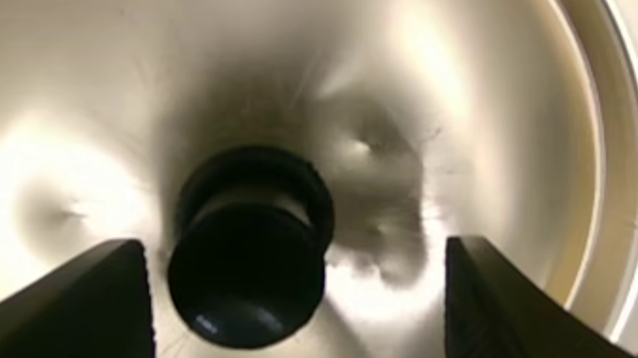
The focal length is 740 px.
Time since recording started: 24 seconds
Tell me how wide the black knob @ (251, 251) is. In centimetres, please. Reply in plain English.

roughly 2.2 cm

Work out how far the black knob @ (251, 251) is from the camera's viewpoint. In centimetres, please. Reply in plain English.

It's roughly 10.7 cm from the lens.

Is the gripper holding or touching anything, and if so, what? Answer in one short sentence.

It doesn't seem to be holding anything, as its fingers are open with a gap on both sides of the knob.

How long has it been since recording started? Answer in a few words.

24 seconds

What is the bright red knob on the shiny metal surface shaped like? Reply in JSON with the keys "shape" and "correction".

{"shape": "round", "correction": "The knob is black, not bright red."}

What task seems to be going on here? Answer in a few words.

Grasping or releasing a lid by its knob

